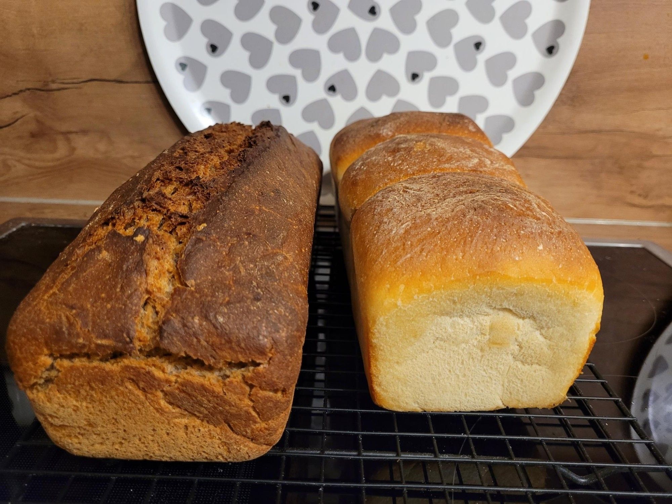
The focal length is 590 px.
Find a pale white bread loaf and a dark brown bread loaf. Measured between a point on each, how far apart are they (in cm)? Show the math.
Pale white bread loaf: pixel (470, 296), depth ~ 28.7 cm
Dark brown bread loaf: pixel (179, 306), depth ~ 25.8 cm
Gap in the image plane ~ 13.3 cm
Depth gap = 28.7 - 25.8 = 2.9 cm
Distance = sqrt(gap in the image plane**2 + depth gap**2) = sqrt(13.3**2 + 2.9**2) = 13.6 cm
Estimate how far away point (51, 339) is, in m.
0.257
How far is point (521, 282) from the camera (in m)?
0.282
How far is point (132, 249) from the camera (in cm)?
27.3
